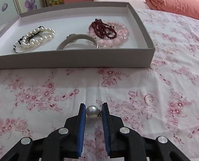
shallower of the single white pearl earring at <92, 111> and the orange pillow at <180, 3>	The single white pearl earring.
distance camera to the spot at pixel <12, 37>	25.2 cm.
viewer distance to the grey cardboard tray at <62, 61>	16.2 cm.
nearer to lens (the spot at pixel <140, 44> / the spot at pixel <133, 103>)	The spot at pixel <133, 103>.
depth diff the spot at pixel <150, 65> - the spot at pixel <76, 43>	-3.7 cm.
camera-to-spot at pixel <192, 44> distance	21.2 cm.
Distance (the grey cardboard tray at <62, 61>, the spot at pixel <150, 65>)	12.8 cm.
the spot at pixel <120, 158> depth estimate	10.1 cm.
